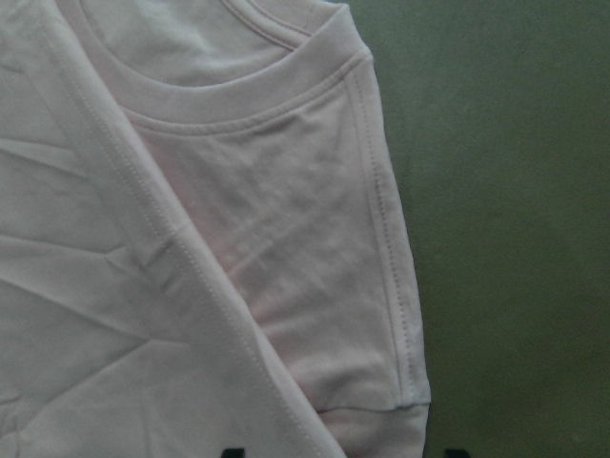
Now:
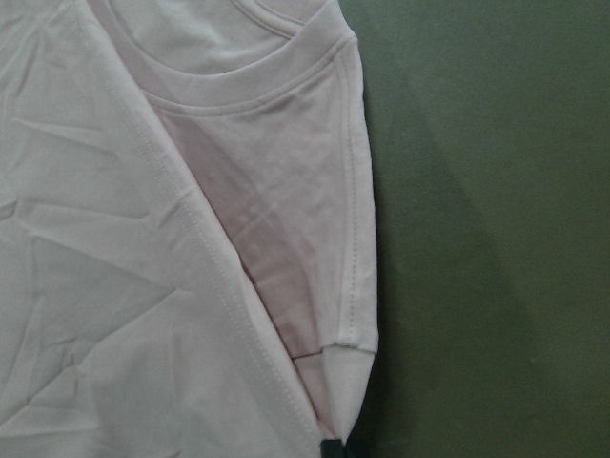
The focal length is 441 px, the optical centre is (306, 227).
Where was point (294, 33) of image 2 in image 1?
[298, 44]
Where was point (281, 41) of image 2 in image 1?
[282, 52]
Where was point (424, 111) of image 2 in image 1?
[447, 138]
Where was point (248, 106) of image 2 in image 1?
[239, 125]
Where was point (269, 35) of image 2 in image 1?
[267, 45]
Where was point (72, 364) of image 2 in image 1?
[15, 429]
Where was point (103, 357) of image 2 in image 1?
[53, 421]
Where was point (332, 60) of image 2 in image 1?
[343, 79]
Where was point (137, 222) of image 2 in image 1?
[102, 258]
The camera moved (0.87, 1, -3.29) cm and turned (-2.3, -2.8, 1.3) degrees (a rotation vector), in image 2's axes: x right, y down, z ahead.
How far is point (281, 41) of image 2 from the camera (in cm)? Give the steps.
Same point in image 1: (282, 52)
Lens distortion: small
With the camera's turn undone = (282, 52) rotated by (2.3, 2.8, -1.3) degrees = (299, 32)
Parallax in x = 299 - 281 = 18 px
Pixels from centre = 299 - 306 = -7 px
Depth = (focal length · move right - pixels from centre · move ahead) / parallax = (441 · 0.87 - (-7) · (-3.29)) / 18 = (383.67 - 23.03) / 18 = 360.64 / 18 = 20.0 cm
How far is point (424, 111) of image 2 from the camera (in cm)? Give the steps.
Same point in image 1: (447, 138)
Lens distortion: small
With the camera's turn undone = (447, 138) rotated by (2.3, 2.8, -1.3) degrees = (470, 114)
Parallax in x = 470 - 424 = 46 px
Pixels from centre = 470 - 306 = 164 px
Depth = (focal length · move right - pixels from centre · move ahead) / parallax = (441 · 0.87 - 164 · (-3.29)) / 46 = (383.67 - (-539.56)) / 46 = 923.23 / 46 = 20.1 cm
